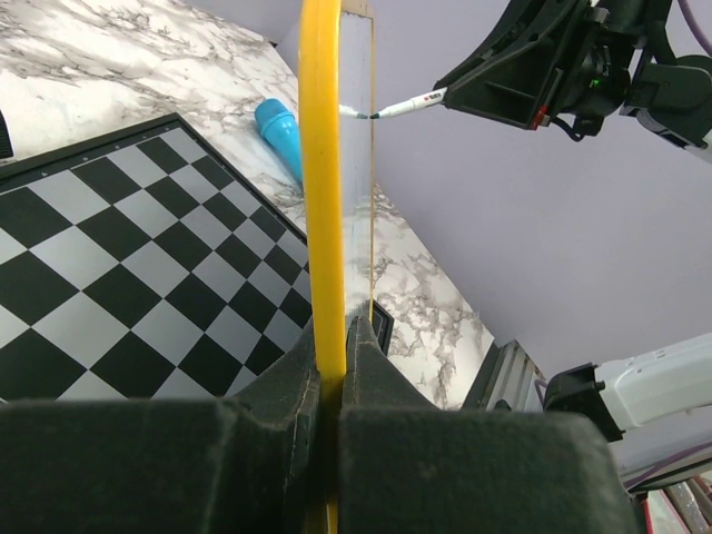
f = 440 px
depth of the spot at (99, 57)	42.9 centimetres
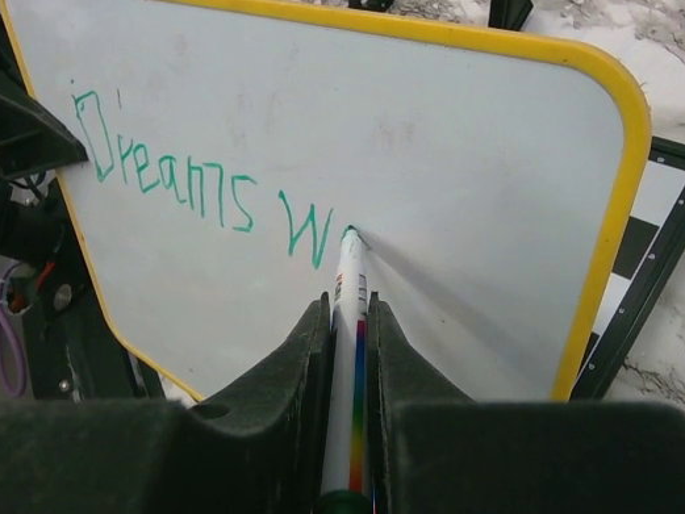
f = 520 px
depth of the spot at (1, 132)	34.9 centimetres
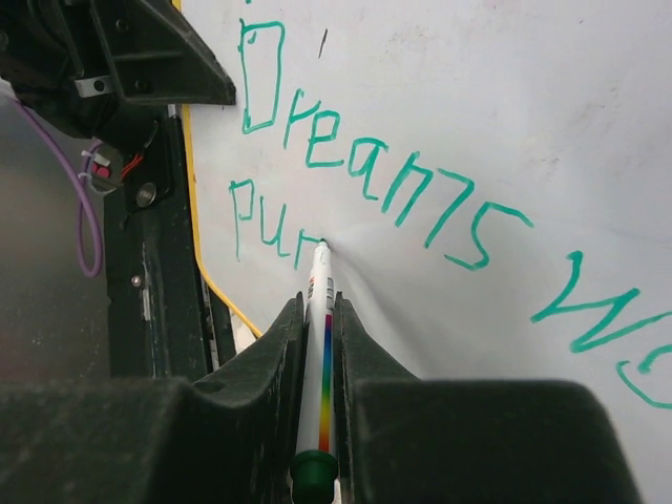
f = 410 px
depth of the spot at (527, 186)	12.6 centimetres
